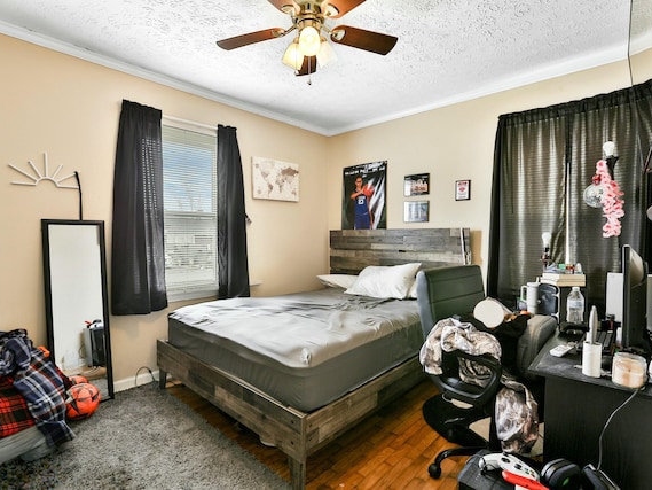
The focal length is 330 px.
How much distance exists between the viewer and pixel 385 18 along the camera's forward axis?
211cm

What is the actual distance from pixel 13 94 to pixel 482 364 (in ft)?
10.7

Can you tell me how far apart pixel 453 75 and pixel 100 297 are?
341cm

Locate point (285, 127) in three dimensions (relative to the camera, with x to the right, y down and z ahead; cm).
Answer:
(-48, -138, 388)

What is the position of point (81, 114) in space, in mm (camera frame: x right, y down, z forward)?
(-1839, -984, 2389)

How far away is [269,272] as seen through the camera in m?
3.72

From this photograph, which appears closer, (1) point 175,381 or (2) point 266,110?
(1) point 175,381

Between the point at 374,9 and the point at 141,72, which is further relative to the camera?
the point at 141,72

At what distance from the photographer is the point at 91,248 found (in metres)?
2.42

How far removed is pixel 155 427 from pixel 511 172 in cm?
342

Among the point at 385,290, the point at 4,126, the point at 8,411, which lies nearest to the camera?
the point at 8,411

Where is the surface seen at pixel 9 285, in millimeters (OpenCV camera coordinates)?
(-2113, 267, 2097)

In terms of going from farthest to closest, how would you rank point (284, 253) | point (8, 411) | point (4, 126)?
point (284, 253)
point (4, 126)
point (8, 411)

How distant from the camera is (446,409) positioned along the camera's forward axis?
95.1 inches

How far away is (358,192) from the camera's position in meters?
4.11

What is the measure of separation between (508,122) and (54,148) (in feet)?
12.0

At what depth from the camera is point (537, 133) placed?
9.37 ft

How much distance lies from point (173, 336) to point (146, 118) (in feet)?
5.91

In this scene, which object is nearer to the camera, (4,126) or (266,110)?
(4,126)

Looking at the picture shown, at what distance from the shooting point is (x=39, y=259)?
2.22 meters

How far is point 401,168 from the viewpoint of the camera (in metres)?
3.74

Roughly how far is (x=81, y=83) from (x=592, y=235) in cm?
404

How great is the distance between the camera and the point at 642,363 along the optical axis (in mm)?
1209
